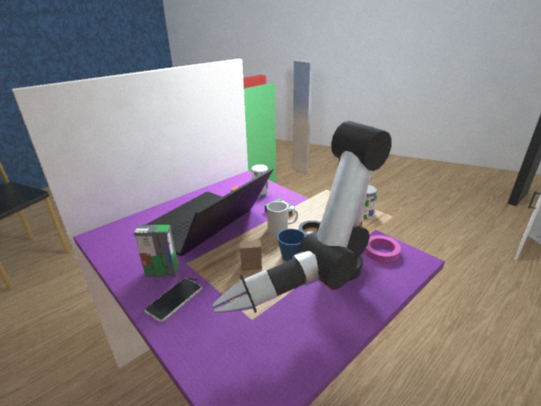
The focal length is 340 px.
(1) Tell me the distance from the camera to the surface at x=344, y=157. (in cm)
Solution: 82.4 cm
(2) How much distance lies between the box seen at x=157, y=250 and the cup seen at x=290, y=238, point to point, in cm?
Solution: 39.9 cm
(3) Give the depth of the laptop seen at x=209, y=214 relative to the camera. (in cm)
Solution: 99.5 cm
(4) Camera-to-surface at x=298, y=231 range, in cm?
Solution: 105.8 cm
